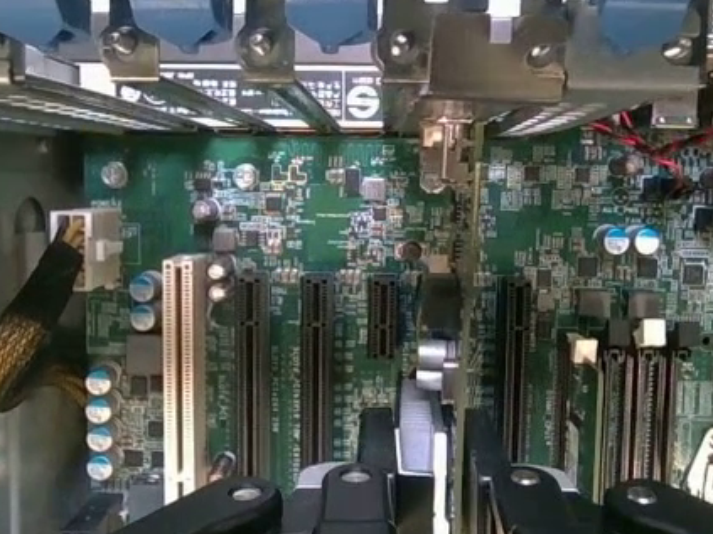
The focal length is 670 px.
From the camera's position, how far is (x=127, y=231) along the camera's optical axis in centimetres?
21.3

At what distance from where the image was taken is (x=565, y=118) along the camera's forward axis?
0.133 meters

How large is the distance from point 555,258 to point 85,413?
16.3 centimetres

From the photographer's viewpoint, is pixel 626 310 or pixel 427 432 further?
pixel 626 310

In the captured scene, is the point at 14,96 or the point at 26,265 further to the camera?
the point at 26,265

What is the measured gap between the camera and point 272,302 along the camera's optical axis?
0.701 feet

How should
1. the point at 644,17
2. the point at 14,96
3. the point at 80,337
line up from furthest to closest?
the point at 80,337
the point at 14,96
the point at 644,17

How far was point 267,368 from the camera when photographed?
214mm

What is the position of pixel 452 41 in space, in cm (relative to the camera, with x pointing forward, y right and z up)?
(9.7, 1.4, 3.4)

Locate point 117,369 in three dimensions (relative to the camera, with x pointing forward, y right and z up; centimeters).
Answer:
(21.7, -7.7, -3.3)

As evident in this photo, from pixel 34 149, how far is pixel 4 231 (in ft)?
0.093

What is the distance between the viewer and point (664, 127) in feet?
0.613

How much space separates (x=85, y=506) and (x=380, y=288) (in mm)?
118

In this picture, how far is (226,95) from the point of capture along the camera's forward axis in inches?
4.99

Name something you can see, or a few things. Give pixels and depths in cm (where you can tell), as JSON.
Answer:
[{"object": "motherboard", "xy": [341, 221], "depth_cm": 21.0}, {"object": "gpu", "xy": [437, 320]}]

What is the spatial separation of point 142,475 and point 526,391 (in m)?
0.127

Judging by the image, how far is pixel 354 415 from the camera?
0.217m

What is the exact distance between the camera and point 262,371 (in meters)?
0.214
